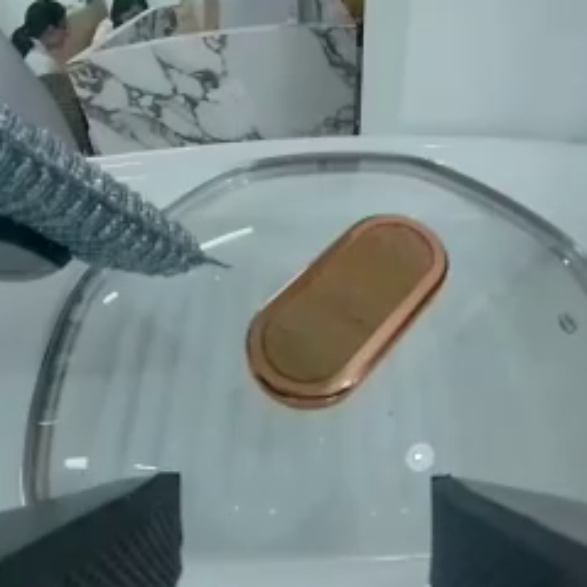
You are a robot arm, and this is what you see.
For a 0.048 m opening, is the knob narrow enough? (yes/no)
Yes.
Hey, which is nearer the camera, the knob or the scrubber? Answer in a sentence.
Of the two, the knob and the scrubber, the one nearest the camera is the scrubber.
